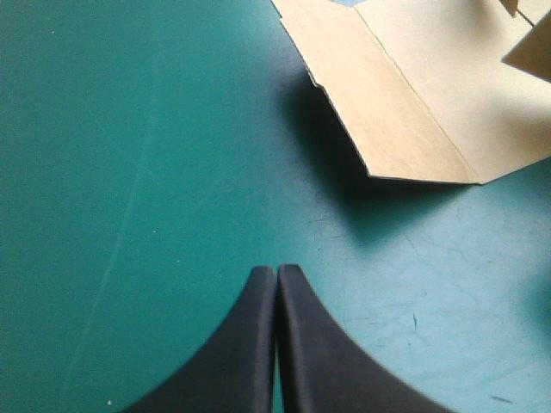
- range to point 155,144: 0.325 m.
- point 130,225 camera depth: 0.294 m.
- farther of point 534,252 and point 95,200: Point 95,200.
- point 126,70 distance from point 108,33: 0.053 m.
